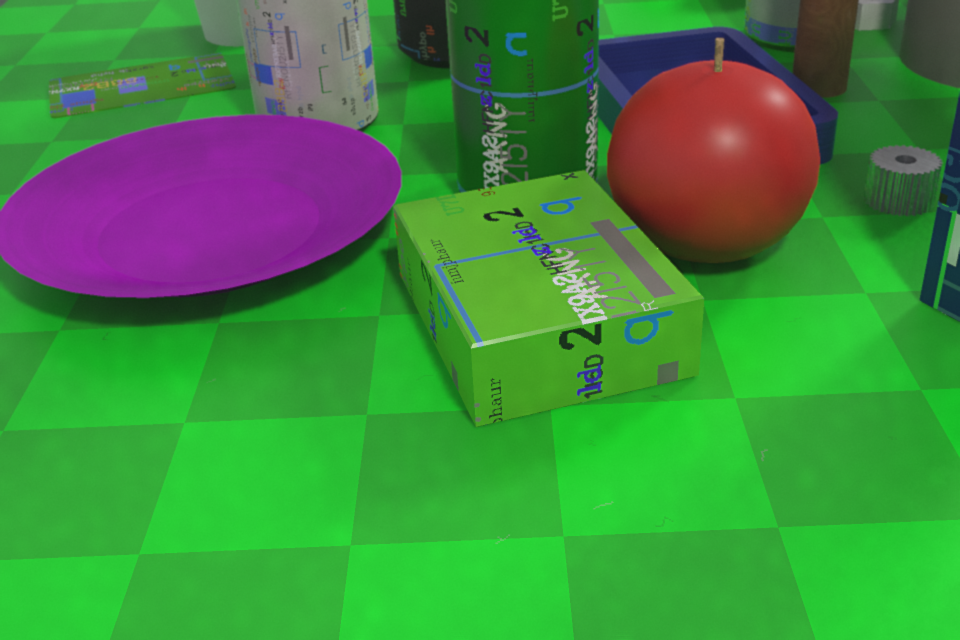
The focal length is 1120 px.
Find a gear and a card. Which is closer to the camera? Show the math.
Gear: at (902, 180), depth ~ 39.1 cm
Card: at (138, 85), depth ~ 54.4 cm
Depths: 39.1 < 54.4
Closer: gear
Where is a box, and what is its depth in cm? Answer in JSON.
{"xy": [545, 296], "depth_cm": 31.1}
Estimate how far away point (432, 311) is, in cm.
33.4
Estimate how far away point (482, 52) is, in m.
0.375
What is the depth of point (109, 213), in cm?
41.8
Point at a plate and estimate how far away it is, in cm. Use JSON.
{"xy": [198, 206], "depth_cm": 42.2}
